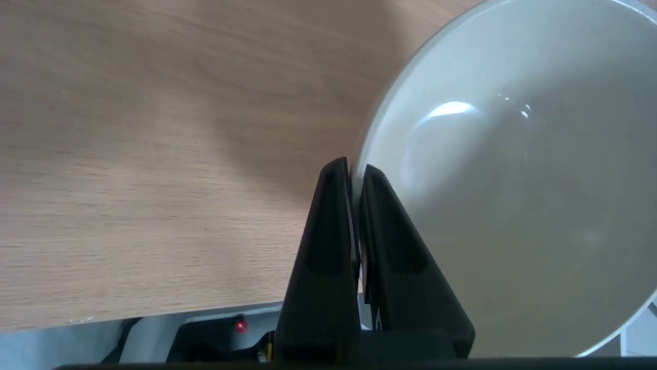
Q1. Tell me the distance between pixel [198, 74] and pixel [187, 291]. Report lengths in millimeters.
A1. roughly 118 mm

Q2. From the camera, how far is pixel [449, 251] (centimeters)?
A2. roughly 17.7 cm

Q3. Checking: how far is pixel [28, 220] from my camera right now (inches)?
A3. roughly 5.7 in

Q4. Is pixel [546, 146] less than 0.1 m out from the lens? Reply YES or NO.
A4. NO

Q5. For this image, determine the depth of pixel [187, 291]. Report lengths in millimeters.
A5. roughly 179 mm

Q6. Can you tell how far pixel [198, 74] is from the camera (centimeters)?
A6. roughly 18.3 cm

